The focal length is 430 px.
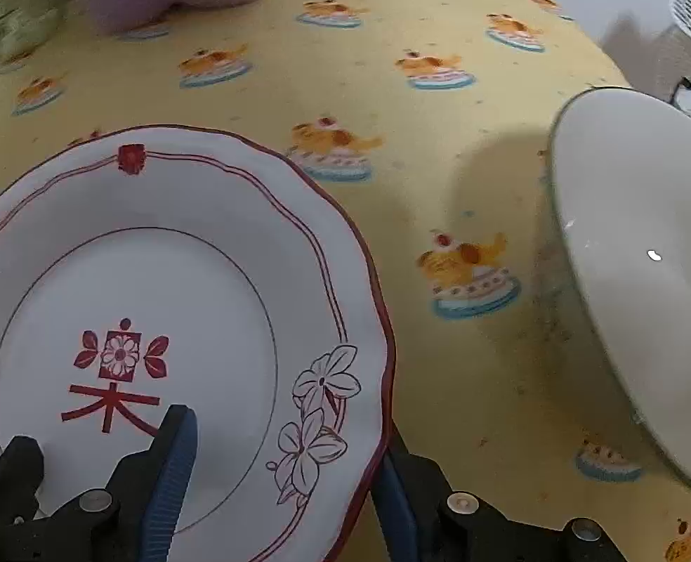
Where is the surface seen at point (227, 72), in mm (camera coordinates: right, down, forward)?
(-57, -110, 201)

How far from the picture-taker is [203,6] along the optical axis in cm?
23.0

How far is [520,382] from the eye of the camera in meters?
0.14

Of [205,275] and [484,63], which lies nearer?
[205,275]

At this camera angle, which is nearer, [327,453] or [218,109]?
[327,453]

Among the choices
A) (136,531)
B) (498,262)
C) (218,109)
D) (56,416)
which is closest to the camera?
(136,531)

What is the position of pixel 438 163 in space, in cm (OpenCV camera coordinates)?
(4.1, -5.1, 18.0)

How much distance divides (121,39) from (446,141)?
0.688ft

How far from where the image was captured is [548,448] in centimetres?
13.3

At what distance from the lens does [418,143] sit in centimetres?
18.4

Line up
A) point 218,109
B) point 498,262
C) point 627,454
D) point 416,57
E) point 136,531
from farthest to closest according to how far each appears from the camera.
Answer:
point 416,57 > point 218,109 > point 498,262 > point 627,454 > point 136,531

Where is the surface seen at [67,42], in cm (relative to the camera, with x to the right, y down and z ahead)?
(-18.5, -17.4, 22.3)

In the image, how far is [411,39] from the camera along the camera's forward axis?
218 mm

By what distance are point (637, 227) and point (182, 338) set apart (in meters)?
0.17

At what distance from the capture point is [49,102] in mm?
196

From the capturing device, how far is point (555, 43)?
232mm

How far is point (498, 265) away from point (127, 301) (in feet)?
0.45

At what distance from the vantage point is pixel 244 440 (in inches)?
4.72

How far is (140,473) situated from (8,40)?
0.31 meters

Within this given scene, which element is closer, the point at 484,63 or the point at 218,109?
the point at 218,109

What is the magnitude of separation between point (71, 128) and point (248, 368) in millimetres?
168

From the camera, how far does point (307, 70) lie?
0.663 ft

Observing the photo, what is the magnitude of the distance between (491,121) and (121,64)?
207mm
